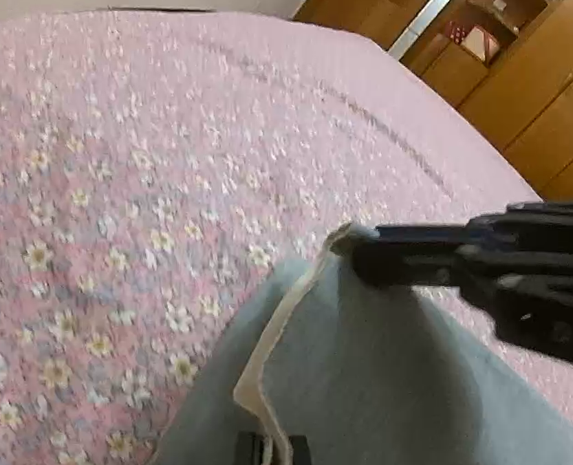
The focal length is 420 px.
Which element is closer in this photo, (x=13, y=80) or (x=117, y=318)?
(x=117, y=318)

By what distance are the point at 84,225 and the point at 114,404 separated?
0.089 m

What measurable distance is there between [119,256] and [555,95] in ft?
10.534

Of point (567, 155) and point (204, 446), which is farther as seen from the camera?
point (567, 155)

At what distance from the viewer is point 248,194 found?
27.2 cm

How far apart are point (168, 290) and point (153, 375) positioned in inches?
1.68

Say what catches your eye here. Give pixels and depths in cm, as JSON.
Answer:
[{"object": "pink floral bed", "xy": [42, 212], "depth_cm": 18.4}, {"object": "wooden wardrobe", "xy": [523, 40], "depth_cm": 249.3}]

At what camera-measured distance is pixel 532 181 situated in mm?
2739

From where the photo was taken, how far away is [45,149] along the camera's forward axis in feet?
0.686

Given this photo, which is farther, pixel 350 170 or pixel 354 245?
pixel 350 170

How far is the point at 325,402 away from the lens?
0.165m

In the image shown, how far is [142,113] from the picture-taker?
277 mm

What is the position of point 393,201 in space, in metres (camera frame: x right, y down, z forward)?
(0.100, -0.032, 0.396)

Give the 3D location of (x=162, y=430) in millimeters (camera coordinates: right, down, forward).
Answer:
(-50, 77, 150)

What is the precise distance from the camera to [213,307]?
0.196 meters

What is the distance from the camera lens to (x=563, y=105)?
2.473 m

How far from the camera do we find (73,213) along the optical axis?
0.192m

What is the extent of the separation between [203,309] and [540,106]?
3161mm
